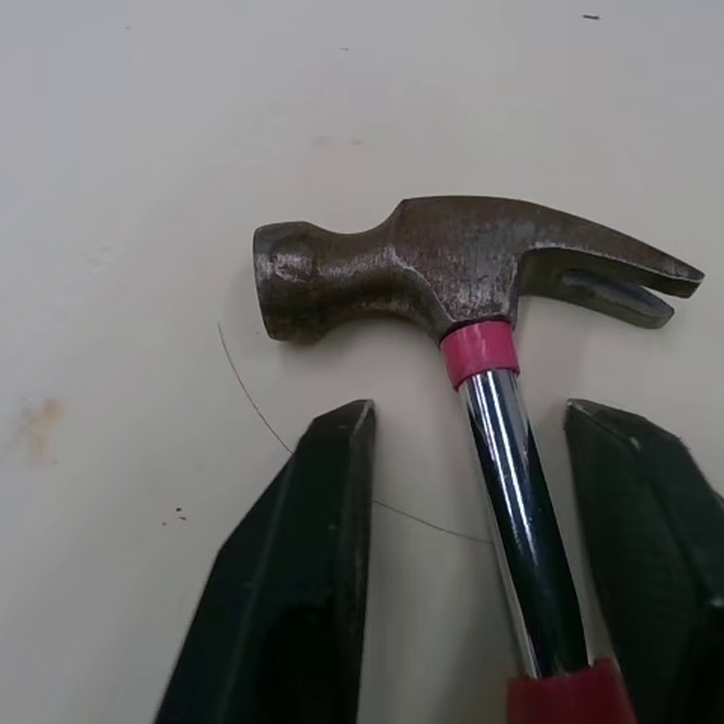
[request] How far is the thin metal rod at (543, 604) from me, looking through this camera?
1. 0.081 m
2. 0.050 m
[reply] 1. 0.081 m
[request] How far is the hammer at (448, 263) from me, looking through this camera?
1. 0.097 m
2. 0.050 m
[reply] 1. 0.097 m
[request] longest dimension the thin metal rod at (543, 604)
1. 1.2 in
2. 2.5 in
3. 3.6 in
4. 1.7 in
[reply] 4. 1.7 in
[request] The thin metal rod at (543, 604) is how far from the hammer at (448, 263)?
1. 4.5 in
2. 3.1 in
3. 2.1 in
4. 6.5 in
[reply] 3. 2.1 in
